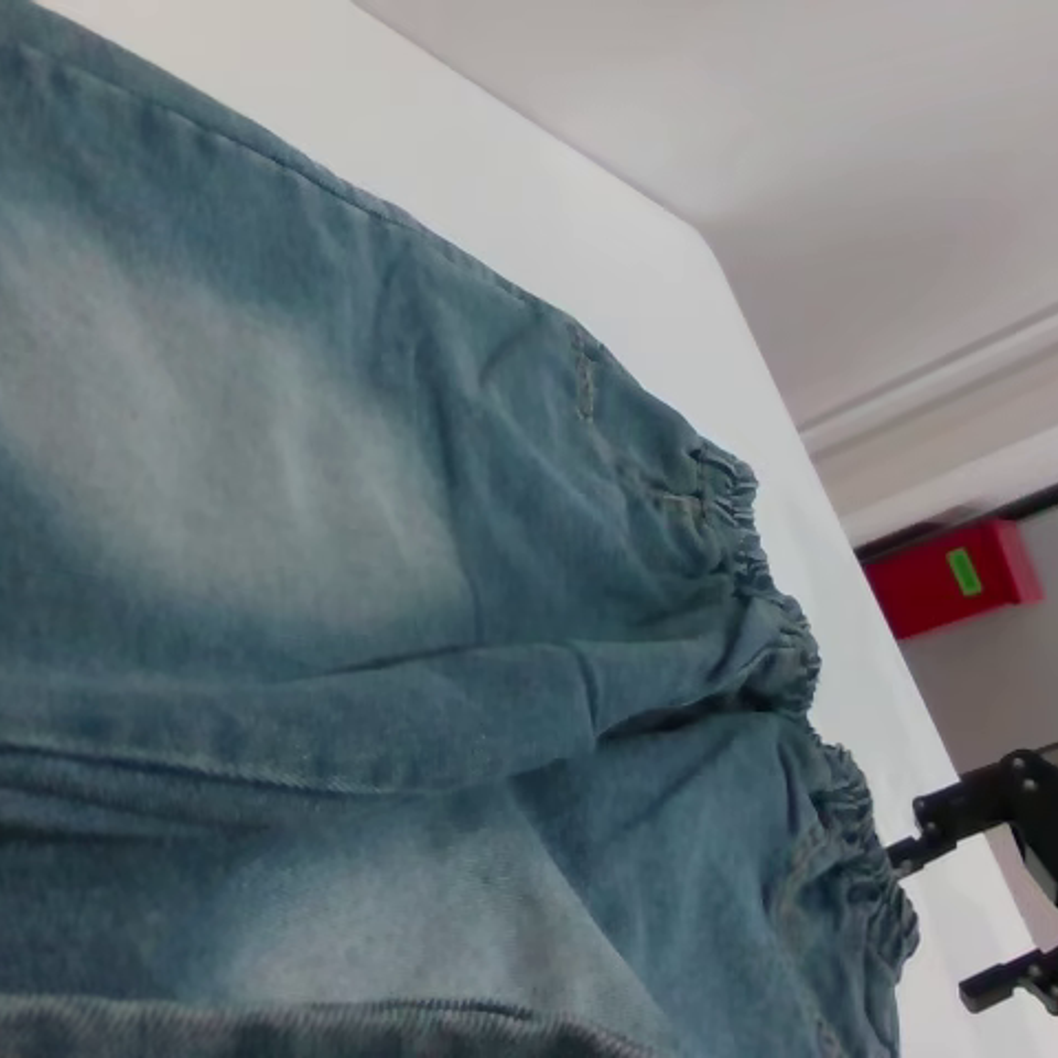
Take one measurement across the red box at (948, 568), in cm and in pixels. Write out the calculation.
Real span: about 15.7 cm
Edges: (939, 537), (964, 619)
Span in pixels = sqrt((964 - 939)^2 + (619 - 537)^2) = 86 px
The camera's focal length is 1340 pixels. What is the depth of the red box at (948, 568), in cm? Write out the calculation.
Depth = focal length * real span / span in pixels = 1340 * 15.7 / 86 = 244.6 cm
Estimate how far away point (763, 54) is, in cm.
68.3
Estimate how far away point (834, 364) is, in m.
1.274
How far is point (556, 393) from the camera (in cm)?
49.2
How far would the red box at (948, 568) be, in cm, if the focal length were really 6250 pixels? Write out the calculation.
Depth = focal length * real span / span in pixels = 6250 * 15.7 / 86 = 1141.0 cm
